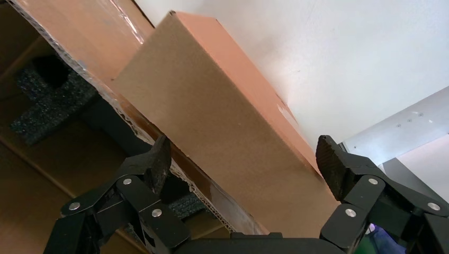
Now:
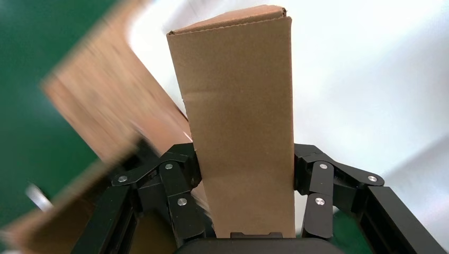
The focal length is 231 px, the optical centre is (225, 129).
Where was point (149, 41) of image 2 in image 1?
out of view
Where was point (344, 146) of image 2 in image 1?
[358, 69]
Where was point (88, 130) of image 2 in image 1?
out of view
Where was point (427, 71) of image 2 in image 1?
out of view
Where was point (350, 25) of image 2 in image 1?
out of view
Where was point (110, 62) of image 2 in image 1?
out of view
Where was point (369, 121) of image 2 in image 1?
[400, 32]
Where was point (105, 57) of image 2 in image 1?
out of view
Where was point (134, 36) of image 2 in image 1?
out of view
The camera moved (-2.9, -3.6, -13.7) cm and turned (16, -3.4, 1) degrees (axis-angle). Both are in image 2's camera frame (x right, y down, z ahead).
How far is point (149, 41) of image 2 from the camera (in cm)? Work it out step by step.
Same point in image 1: out of view, so can't triangulate
Depth ≈ 45.8 cm
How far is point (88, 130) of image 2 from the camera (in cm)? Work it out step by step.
Same point in image 1: out of view, so can't triangulate
Depth ≈ 50.7 cm
